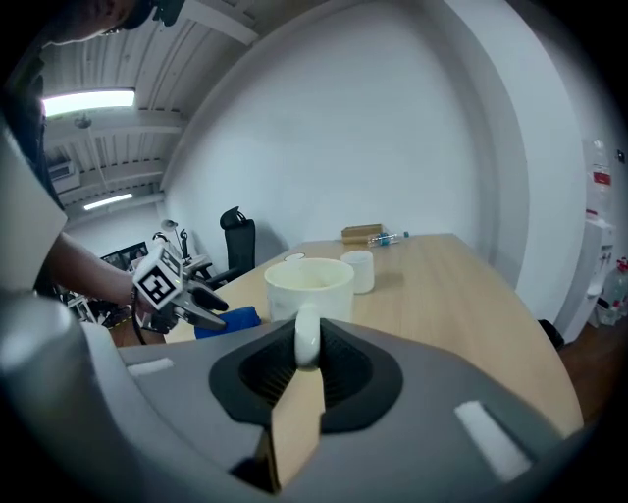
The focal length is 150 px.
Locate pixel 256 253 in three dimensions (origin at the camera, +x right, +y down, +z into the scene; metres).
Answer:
(-0.592, 0.069, 1.495)

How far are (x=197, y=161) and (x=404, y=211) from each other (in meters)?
2.423

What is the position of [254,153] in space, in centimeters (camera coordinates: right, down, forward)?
(-49.5, -79.4, 109.0)

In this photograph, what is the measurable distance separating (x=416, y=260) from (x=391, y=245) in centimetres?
22.2

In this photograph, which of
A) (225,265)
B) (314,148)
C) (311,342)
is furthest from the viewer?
(225,265)

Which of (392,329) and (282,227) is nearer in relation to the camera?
(392,329)

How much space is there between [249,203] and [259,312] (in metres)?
1.182

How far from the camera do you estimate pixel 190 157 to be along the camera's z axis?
5.269 feet

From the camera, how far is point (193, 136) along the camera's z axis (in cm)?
143.1

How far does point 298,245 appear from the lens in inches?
43.66

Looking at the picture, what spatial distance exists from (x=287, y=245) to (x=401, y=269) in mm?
954

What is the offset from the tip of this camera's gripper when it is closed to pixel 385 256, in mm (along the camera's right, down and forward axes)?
(306, -13, 472)

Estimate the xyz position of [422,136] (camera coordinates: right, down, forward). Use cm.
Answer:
(57.5, -58.5, 56.4)

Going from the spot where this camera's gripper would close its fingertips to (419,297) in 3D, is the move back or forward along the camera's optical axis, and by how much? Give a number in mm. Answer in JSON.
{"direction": "forward", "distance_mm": 201}

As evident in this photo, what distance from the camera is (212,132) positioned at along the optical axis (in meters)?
1.236

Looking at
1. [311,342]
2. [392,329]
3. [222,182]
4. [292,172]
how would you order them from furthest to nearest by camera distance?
[222,182] > [292,172] > [392,329] > [311,342]

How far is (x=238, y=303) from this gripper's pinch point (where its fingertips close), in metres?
0.452

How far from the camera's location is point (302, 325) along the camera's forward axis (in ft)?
0.316

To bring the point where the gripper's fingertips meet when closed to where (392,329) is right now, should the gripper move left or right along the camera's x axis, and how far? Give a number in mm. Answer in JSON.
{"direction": "right", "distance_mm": 163}

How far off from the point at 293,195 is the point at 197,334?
39.58 inches

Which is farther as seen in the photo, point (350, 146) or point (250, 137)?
point (250, 137)

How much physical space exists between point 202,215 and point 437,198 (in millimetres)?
2617

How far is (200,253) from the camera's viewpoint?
2383mm

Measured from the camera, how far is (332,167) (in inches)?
34.07

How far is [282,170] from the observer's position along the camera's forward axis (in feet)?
3.394

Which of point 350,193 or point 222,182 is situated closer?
point 350,193

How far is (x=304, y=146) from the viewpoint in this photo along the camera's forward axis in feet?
2.920
